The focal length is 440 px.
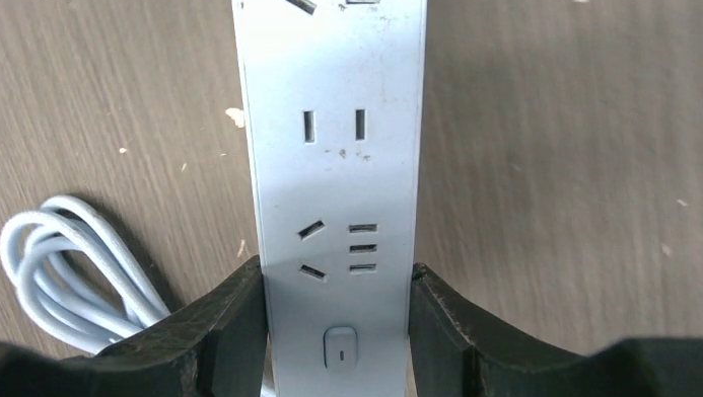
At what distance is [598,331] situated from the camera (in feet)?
0.669

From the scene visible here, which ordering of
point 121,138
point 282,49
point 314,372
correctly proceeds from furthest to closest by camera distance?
point 121,138 > point 314,372 > point 282,49

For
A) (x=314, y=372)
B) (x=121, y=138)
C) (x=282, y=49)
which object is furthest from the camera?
(x=121, y=138)

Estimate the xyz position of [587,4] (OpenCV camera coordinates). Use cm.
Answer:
(9.5, -7.8, 18.0)

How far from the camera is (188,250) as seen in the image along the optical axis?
22.4cm

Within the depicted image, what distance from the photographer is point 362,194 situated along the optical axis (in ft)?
0.391

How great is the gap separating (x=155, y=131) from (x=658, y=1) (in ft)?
0.738

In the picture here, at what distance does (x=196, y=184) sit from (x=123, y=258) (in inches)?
2.09

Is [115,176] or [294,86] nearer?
[294,86]

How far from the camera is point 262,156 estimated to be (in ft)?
0.371

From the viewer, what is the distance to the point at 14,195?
0.231 metres

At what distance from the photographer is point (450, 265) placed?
0.207 meters

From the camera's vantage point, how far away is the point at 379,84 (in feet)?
0.360

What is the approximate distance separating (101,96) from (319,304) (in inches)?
6.38

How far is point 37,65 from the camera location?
0.216 meters

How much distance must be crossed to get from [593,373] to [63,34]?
25.3 cm

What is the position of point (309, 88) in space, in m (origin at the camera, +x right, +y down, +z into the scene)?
(-0.010, -0.027, 0.108)

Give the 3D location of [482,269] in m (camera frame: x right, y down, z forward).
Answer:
(0.062, 0.034, 0.206)

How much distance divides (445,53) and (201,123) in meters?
0.117

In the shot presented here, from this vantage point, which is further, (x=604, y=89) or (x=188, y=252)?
(x=188, y=252)

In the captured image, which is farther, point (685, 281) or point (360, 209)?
point (685, 281)

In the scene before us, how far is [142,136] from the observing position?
0.707 feet

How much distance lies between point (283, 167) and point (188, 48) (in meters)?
0.123
